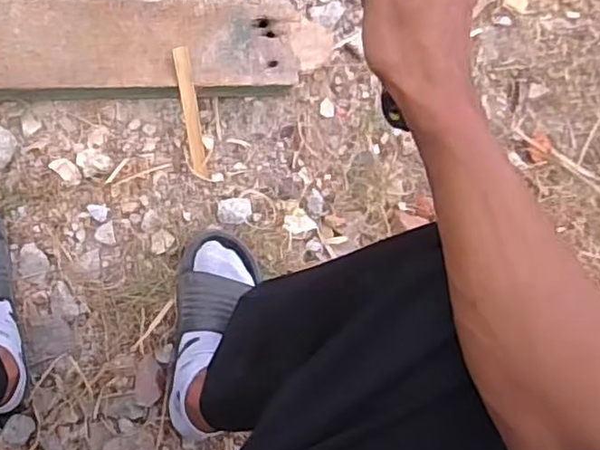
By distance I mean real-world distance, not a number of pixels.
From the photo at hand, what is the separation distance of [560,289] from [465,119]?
0.348 ft

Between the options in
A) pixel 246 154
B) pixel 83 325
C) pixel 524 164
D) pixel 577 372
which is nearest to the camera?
pixel 577 372

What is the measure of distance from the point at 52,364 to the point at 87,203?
21.0 centimetres

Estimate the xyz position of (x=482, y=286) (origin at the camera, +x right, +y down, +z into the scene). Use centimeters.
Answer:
(9.6, 3.5, 38.7)

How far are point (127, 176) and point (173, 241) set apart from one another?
0.340 feet

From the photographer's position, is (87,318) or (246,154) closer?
(87,318)

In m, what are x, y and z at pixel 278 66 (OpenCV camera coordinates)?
(-0.037, -0.202, 0.835)

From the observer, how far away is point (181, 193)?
819mm

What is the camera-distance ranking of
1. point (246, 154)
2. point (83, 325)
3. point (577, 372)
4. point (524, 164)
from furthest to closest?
point (524, 164), point (246, 154), point (83, 325), point (577, 372)

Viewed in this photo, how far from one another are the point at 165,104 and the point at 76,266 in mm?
244

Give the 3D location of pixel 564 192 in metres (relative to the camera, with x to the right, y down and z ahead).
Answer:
(0.344, -0.043, 0.983)

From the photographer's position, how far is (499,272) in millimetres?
383

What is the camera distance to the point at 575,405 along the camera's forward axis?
36.3 centimetres

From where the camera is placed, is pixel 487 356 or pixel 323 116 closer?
pixel 487 356

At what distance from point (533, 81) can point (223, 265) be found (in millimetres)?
529

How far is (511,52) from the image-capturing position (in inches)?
39.40

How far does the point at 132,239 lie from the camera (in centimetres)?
79.1

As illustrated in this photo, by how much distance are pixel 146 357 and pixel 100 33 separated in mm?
407

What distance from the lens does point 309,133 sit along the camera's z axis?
891 millimetres

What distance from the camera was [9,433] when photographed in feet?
2.395

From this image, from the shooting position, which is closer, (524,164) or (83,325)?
(83,325)

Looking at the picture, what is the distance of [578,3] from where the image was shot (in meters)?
1.040

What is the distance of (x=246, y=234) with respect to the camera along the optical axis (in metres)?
0.826
